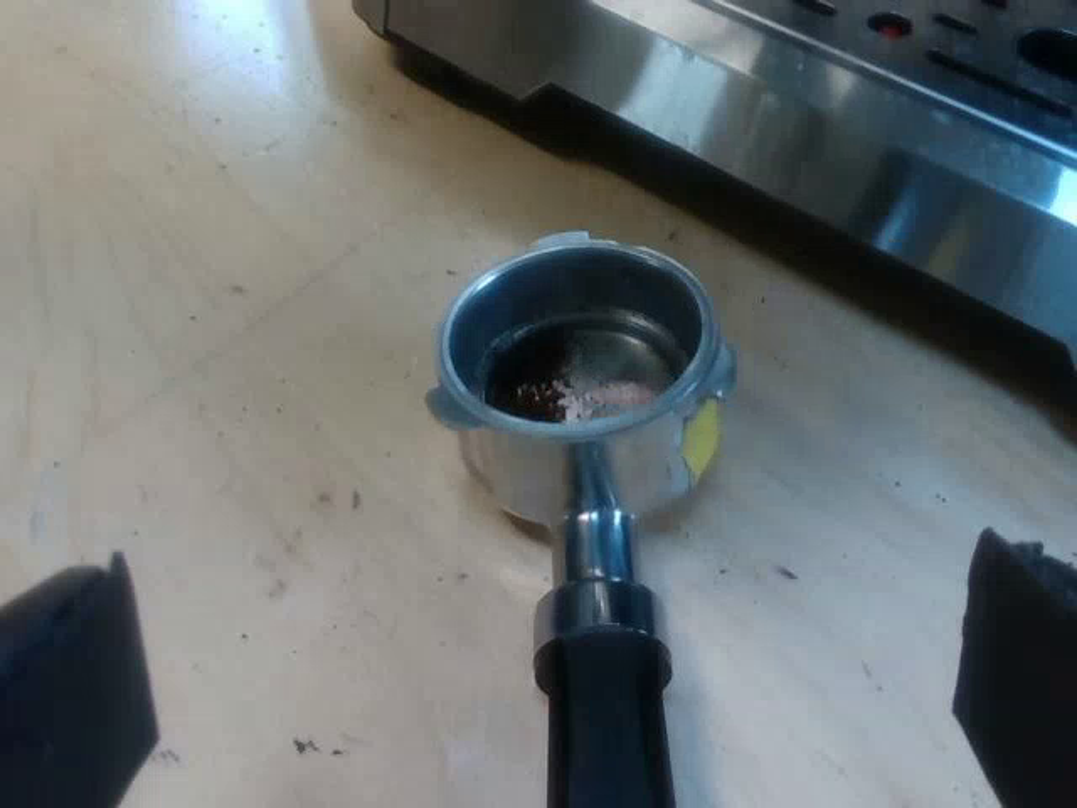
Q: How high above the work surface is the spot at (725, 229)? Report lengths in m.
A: 0.000 m
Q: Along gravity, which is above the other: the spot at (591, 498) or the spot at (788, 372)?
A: the spot at (591, 498)
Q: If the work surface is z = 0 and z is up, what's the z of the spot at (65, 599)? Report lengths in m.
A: 0.119 m
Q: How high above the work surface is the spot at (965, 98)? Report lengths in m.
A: 0.055 m
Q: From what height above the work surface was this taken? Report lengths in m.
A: 0.196 m
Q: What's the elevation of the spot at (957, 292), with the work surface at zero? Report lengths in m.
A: 0.023 m
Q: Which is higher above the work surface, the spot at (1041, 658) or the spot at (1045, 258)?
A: the spot at (1041, 658)
